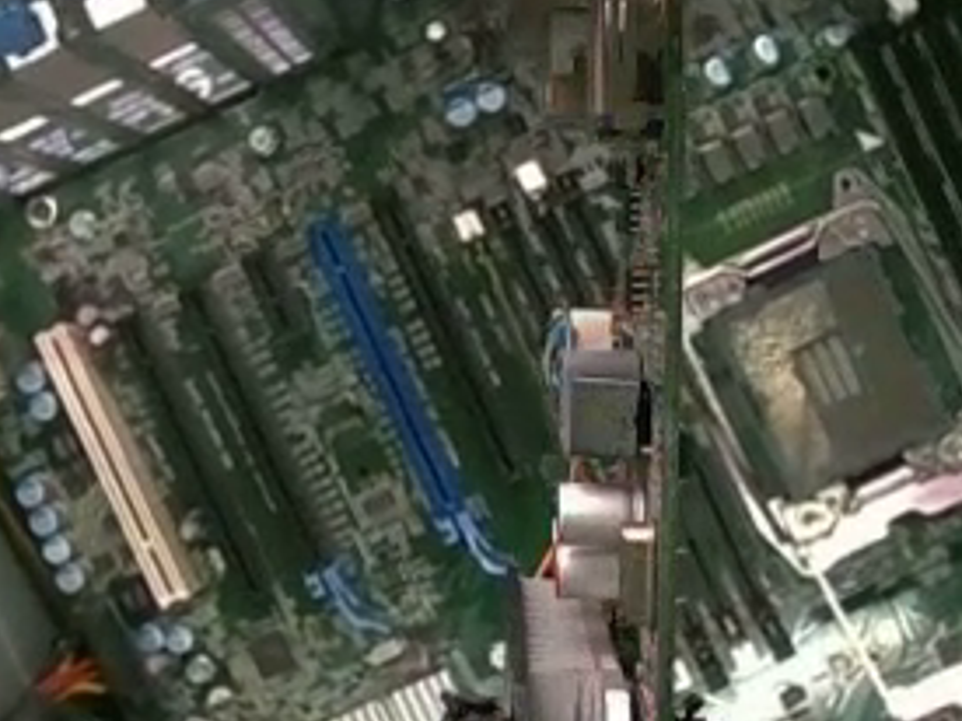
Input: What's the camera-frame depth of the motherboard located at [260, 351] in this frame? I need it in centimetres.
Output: It's about 40.1 centimetres away.
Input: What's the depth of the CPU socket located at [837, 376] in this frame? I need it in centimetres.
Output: Roughly 39.7 centimetres.
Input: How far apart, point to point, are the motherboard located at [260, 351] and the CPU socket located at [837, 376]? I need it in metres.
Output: Around 0.167 metres.
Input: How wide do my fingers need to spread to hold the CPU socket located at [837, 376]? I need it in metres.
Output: Something like 0.076 metres.
